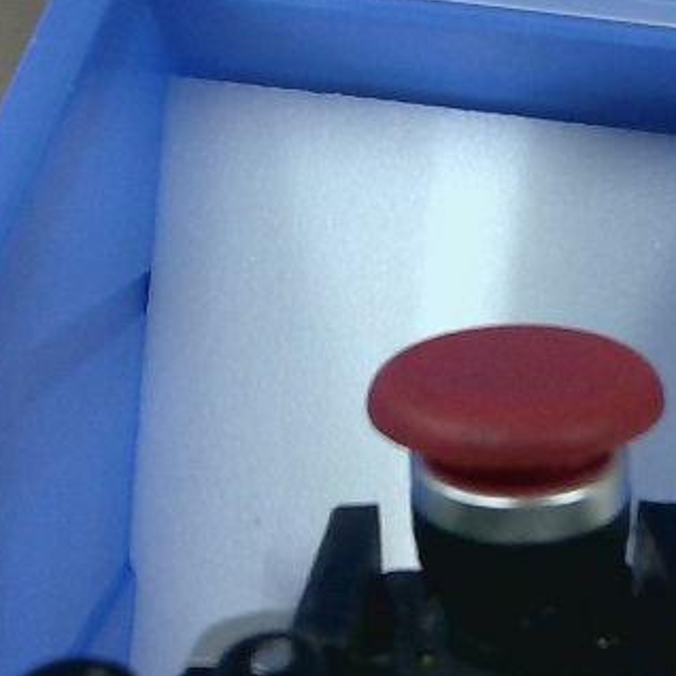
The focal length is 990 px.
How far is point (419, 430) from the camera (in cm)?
14.2
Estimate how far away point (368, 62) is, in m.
0.246
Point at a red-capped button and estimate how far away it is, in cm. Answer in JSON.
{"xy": [515, 409], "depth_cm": 14.1}
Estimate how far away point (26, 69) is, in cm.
19.2
